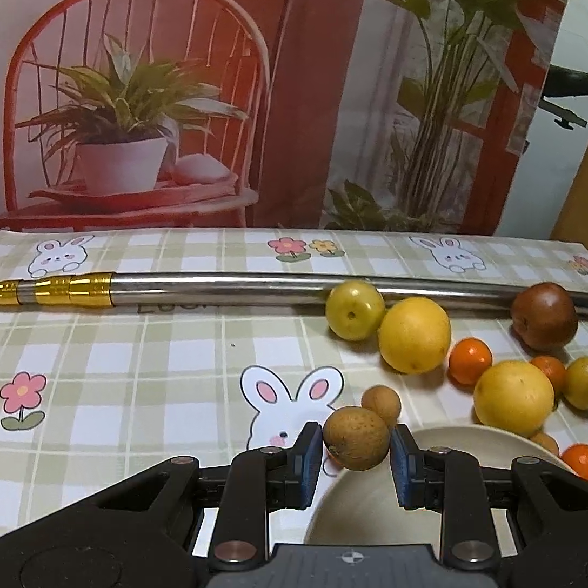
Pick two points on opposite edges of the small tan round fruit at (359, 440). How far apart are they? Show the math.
True size ~ 2.7 cm
Endpoints: (332, 413), (380, 461)
Size in pixels = sqrt((380 - 332)**2 + (461 - 413)**2) = 68 px
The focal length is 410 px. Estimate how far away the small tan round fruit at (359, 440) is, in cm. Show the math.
Distance = focal length * true size / size in pixels = 410 * 2.7 / 68 = 16.3 cm
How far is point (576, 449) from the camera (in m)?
0.243
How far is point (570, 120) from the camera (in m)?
0.787
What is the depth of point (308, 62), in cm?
48.1
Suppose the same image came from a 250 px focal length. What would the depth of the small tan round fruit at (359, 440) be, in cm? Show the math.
Distance = focal length * true size / size in pixels = 250 * 2.7 / 68 = 9.9 cm
